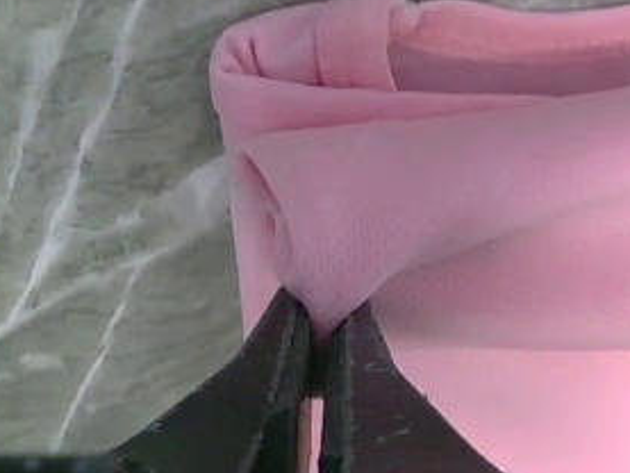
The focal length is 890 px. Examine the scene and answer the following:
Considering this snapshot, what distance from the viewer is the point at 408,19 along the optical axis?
17.8 centimetres

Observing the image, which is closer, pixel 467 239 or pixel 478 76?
pixel 467 239

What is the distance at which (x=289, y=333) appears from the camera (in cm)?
12.0

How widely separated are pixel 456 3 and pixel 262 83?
0.044 metres

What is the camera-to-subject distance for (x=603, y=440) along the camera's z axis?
0.223m

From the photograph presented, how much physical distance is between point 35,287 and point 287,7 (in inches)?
3.14

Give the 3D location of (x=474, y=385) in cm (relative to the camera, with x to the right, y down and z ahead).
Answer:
(3.6, 3.3, 19.7)

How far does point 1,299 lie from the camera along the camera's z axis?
19.2 cm

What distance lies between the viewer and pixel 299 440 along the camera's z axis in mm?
90

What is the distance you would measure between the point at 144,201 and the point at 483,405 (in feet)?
0.290

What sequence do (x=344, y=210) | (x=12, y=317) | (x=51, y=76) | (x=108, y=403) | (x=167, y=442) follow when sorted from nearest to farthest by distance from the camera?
(x=167, y=442)
(x=344, y=210)
(x=51, y=76)
(x=12, y=317)
(x=108, y=403)

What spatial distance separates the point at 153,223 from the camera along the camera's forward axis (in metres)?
0.192

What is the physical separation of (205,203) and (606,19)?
0.317ft

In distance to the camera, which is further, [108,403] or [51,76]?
[108,403]

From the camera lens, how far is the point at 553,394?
0.208 metres

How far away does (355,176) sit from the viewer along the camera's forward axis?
146 mm

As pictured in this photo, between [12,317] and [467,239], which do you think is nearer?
[467,239]

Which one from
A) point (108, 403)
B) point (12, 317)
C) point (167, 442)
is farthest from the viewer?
point (108, 403)

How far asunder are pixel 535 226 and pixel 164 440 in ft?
0.291

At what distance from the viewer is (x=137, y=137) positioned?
0.181 metres

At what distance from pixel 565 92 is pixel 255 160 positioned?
0.077 metres

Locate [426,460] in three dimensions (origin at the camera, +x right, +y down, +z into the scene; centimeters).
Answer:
(1.0, 2.0, 8.1)

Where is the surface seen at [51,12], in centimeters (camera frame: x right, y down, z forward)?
(-4.8, -4.1, 16.3)
